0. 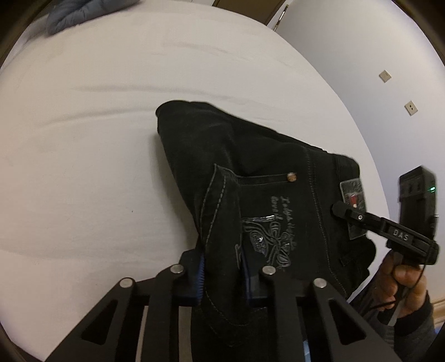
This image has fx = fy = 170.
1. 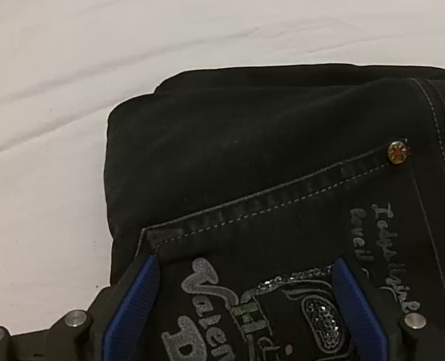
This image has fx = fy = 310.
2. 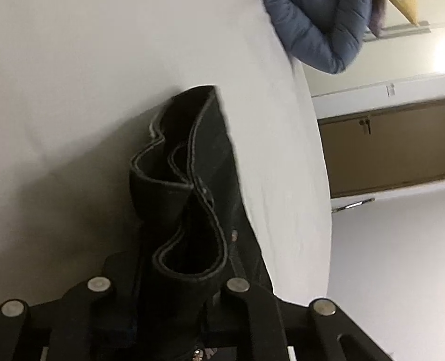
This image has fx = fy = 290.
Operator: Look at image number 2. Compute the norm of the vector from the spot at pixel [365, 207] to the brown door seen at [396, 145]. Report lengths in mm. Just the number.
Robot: 845
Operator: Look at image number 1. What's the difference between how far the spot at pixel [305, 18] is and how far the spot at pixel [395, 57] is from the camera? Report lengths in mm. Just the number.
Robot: 30
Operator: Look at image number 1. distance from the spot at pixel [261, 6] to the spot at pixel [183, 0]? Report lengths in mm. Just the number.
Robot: 80
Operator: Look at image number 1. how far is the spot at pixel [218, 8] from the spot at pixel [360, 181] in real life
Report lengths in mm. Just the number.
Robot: 199
